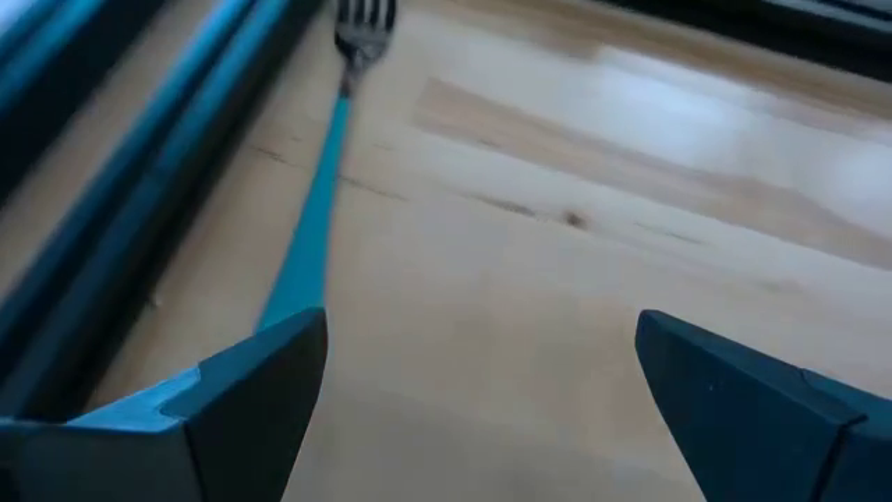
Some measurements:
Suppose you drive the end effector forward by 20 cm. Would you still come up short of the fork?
no
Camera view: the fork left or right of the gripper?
left
